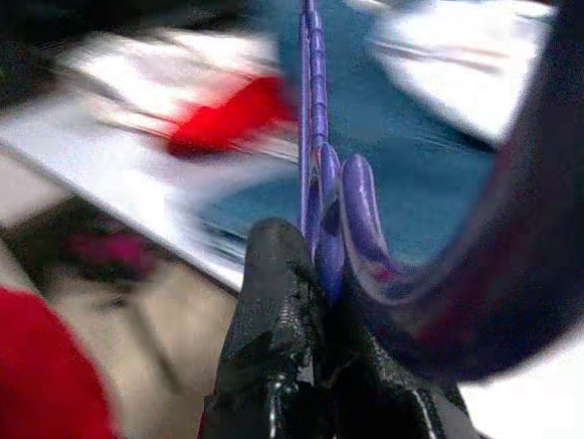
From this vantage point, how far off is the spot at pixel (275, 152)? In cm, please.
~37.0 centimetres.
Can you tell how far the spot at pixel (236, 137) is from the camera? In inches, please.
~15.0 inches.
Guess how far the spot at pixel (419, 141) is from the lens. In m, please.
~0.317 metres.
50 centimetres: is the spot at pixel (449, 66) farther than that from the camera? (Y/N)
N.
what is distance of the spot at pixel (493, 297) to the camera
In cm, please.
~5.3 centimetres.
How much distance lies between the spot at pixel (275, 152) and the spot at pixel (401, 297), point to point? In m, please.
~0.313 metres.
